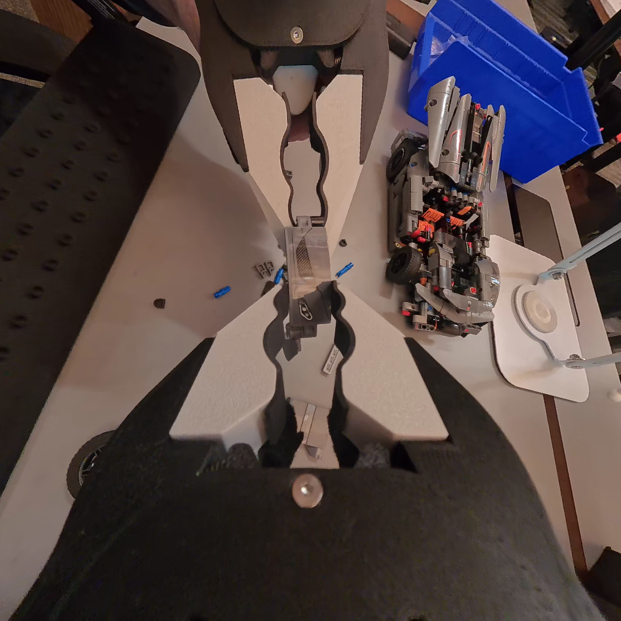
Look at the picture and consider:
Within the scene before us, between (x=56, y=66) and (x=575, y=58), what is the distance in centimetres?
114.4

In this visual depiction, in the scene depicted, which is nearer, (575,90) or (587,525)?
(587,525)

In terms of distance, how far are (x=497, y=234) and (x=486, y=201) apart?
0.206 feet

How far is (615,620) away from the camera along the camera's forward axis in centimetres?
23.7

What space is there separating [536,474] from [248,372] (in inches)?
15.08

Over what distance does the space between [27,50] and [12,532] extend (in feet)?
1.730

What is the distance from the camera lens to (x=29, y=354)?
169mm

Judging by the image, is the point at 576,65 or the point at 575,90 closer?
the point at 575,90

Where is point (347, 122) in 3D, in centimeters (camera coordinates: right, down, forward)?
(2.0, -10.1, 14.1)

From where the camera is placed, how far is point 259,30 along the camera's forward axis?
0.120 metres

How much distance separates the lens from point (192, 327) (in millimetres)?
222

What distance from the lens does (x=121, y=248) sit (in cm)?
22.3

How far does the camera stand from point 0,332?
16.5cm

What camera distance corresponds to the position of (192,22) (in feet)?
0.520

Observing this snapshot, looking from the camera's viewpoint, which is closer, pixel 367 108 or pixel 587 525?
pixel 367 108

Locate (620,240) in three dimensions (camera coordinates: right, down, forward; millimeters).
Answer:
(1926, -435, 1617)

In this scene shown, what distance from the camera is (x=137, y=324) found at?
0.209m
